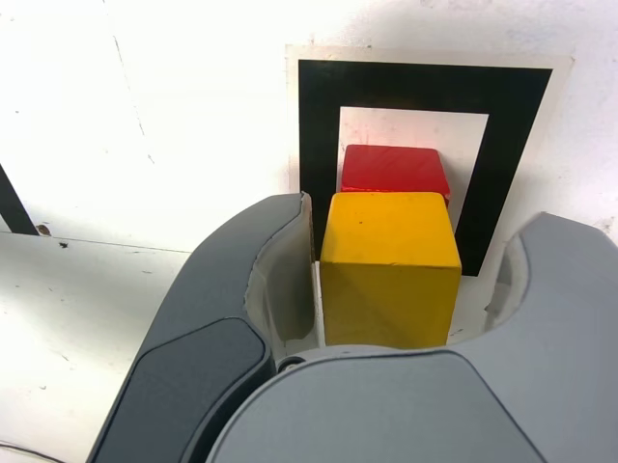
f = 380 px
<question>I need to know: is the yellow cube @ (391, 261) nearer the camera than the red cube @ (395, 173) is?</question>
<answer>Yep.</answer>
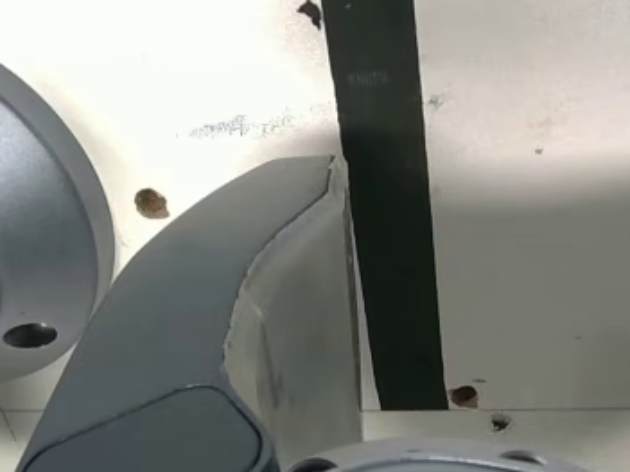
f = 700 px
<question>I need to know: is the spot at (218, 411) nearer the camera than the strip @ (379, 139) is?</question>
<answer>Yep.</answer>
